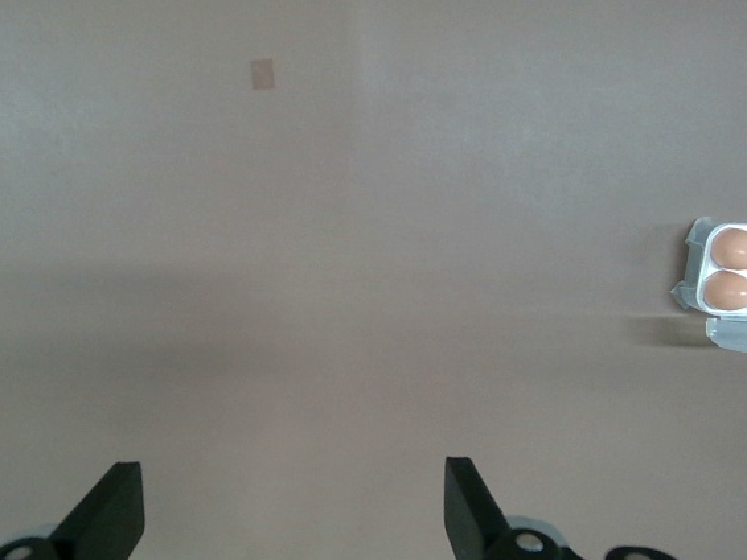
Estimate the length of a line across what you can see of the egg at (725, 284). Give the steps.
Real size ≈ 4.0 cm
Edge pixels: (725, 271), (725, 309)
Size in pixels = 309 − 271 = 38 px
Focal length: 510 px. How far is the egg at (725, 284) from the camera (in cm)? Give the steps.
Depth = focal length × real size ÷ size in pixels = 510 × 4.0 ÷ 38 = 53.7 cm
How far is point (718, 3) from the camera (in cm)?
52.5
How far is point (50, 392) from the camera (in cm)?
59.8
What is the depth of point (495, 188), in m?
0.558
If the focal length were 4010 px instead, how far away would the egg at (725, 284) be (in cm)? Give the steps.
Depth = focal length × real size ÷ size in pixels = 4010 × 4.0 ÷ 38 = 422.1 cm
